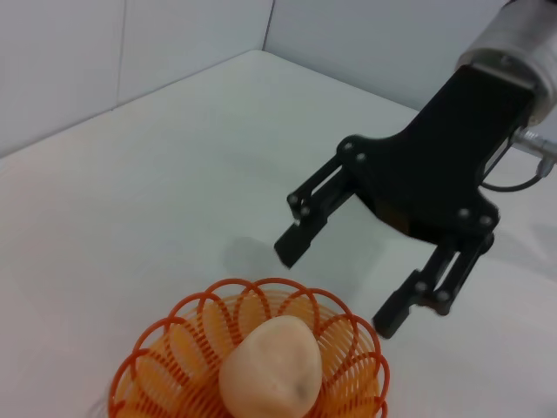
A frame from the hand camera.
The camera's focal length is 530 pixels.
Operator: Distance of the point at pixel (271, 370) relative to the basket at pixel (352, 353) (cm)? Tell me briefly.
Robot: Around 8.2 centimetres, point to point.
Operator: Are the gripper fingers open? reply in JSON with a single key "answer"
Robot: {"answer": "yes"}
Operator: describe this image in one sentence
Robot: A black two-fingered robot gripper hovers over a white surface near an orange woven basket holding a pale, rounded item.
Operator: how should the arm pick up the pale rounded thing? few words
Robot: Gently from above, with light grip force.
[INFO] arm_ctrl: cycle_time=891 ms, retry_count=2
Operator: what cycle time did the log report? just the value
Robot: 891 ms
